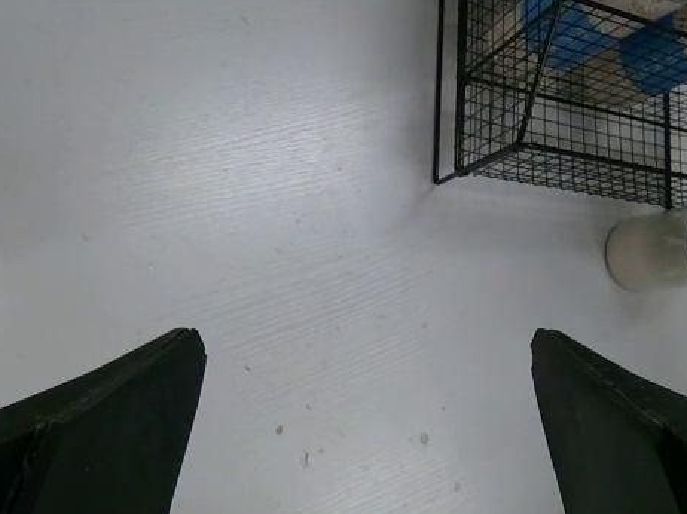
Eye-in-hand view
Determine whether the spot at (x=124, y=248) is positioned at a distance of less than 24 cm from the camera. nope
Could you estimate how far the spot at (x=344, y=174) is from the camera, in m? 0.427 m, roughly.
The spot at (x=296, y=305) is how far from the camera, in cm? Roughly 40.5 cm.
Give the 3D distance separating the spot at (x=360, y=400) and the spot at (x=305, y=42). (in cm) My estimate is 26.1 cm.
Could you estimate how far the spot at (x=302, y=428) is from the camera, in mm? Roughly 396 mm.
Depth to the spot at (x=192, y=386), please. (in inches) It's roughly 5.6 in from the lens.
